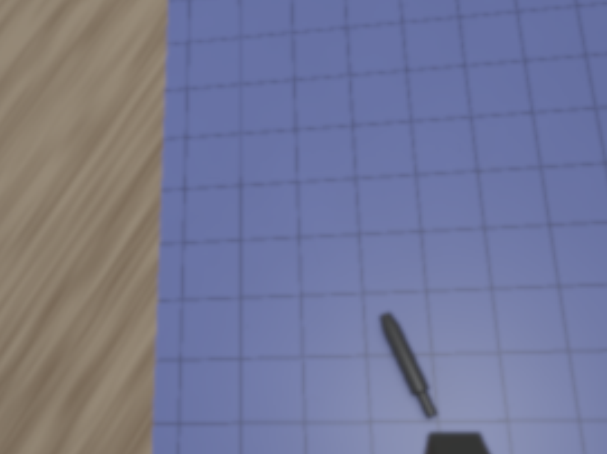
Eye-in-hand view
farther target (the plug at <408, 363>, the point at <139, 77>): point at <139, 77>
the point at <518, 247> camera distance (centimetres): 40.5
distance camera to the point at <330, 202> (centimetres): 42.0
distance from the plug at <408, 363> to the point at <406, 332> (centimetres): 1.7
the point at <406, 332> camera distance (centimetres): 39.7
